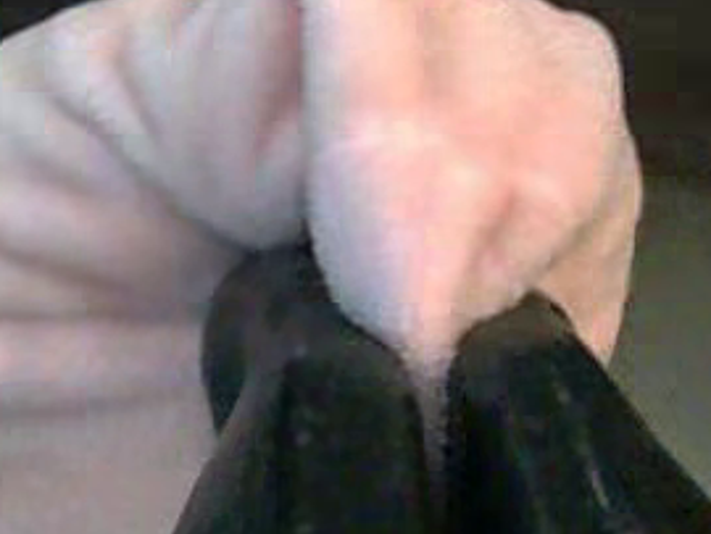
How much greater is the camera distance to pixel (398, 32) than to pixel (238, 532)? A rough figure will do.
0.03 m.
What's the depth to pixel (156, 445)? A rough figure will do.
0.11 m.
Tell me which of pixel (238, 206) and pixel (643, 440) is more distant from the lens.
Pixel (238, 206).
How much is the distance from pixel (643, 440) to pixel (398, 32)? A rough figure will do.
0.04 m.
How far away does pixel (559, 224) sit from the point where this was shot? A rough figure will do.
0.09 m.
